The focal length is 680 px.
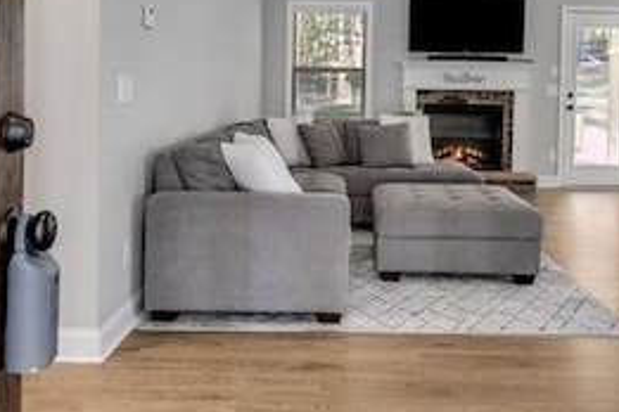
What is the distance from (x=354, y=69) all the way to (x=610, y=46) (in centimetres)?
294

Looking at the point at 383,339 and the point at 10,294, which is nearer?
the point at 10,294

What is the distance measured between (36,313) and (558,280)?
353 centimetres

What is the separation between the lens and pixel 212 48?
485 cm

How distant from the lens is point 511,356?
9.81 ft

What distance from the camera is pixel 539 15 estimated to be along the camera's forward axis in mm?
7356

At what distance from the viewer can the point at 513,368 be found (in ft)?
9.43

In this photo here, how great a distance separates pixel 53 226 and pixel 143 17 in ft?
7.98

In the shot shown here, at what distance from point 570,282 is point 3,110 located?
11.8ft

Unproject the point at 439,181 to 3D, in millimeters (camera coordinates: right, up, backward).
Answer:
(1038, 217, -5372)

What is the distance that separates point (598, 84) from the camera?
7513 mm

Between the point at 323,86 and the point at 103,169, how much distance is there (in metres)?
5.04

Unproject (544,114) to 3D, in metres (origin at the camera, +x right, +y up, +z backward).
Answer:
(2.68, 1.05, -7.55)

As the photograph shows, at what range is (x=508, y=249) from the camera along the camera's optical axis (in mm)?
3909

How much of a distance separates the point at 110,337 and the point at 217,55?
2.60m

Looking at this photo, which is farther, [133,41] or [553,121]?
[553,121]

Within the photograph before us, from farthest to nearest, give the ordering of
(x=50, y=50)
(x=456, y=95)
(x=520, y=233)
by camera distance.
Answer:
(x=456, y=95) → (x=520, y=233) → (x=50, y=50)

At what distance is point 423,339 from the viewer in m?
3.16

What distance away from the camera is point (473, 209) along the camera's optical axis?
3.95 metres

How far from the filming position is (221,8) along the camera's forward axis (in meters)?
5.11

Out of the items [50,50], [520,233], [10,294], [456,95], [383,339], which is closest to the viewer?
[10,294]

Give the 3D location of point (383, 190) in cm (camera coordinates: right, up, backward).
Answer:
(48, 12, -444)

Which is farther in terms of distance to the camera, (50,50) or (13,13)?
(50,50)
